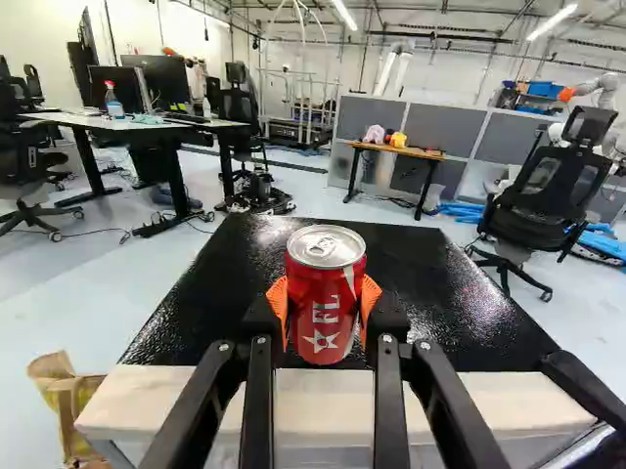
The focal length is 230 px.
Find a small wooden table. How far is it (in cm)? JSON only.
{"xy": [396, 149], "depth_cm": 239.8}
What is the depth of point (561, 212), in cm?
137.2
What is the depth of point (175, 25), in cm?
590.6
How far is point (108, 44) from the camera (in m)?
4.84
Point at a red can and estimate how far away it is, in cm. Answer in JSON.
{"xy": [325, 283], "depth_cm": 15.4}
